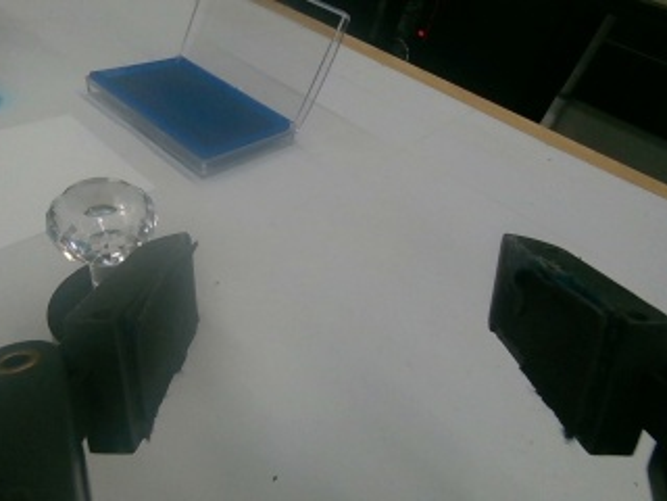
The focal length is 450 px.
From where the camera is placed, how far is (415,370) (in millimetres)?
216

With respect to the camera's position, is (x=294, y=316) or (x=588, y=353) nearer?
(x=588, y=353)

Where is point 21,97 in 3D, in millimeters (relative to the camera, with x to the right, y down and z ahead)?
(-223, -110, 310)

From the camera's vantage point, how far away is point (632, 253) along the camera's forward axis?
34.5 cm

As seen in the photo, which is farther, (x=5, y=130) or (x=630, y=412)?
(x=5, y=130)

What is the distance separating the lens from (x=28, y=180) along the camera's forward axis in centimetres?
24.9

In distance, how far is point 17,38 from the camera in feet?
1.221

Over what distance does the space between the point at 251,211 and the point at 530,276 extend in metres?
0.207

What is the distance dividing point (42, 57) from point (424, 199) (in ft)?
1.081

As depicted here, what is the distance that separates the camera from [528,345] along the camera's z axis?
0.291ft

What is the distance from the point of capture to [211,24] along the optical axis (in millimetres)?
391

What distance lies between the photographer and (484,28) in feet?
5.716

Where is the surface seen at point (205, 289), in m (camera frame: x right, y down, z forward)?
(-0.063, 0.019, 0.221)

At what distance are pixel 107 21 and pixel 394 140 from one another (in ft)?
1.032

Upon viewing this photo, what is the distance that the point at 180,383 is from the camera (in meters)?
0.182

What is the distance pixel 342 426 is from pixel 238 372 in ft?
0.160

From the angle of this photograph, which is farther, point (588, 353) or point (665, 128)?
point (665, 128)

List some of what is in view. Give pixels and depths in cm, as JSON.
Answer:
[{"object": "stamp knob", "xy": [101, 220], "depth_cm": 14.5}]
